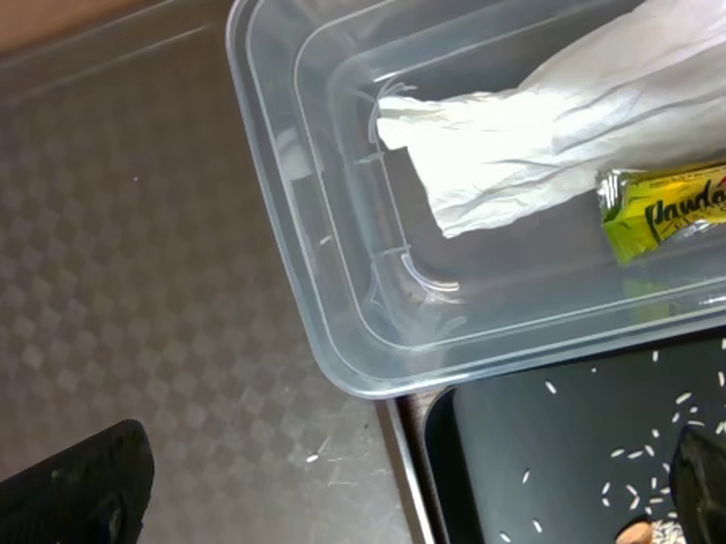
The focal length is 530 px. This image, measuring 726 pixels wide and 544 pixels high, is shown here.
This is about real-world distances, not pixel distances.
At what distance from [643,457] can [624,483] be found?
0.053ft

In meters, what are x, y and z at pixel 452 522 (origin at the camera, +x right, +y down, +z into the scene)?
(0.046, 0.128, 0.264)

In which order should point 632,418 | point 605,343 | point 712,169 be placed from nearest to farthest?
point 605,343, point 712,169, point 632,418

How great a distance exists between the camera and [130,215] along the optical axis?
0.959ft

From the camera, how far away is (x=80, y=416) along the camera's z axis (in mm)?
312

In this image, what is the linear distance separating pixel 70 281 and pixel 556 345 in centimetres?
26.8

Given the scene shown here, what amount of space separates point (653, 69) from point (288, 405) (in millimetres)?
232

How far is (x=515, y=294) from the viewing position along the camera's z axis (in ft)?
0.797

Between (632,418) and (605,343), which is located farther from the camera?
(632,418)

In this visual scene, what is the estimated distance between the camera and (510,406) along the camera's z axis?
0.254 metres

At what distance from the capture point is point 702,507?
0.265 feet

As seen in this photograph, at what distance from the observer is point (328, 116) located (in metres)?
0.254

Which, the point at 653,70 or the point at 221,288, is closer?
the point at 653,70

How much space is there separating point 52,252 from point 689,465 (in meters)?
0.320

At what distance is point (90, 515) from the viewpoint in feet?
0.269

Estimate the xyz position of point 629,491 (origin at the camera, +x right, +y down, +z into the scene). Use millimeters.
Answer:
(129, 106, 243)

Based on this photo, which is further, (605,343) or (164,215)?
(164,215)

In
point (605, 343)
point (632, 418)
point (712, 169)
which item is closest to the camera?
point (605, 343)

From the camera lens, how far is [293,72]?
0.603 feet

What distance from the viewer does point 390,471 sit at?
10.63 inches

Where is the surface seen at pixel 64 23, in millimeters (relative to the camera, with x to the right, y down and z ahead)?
(-157, -132, 291)

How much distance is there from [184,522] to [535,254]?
9.54 inches

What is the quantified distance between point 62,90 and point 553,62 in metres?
0.253
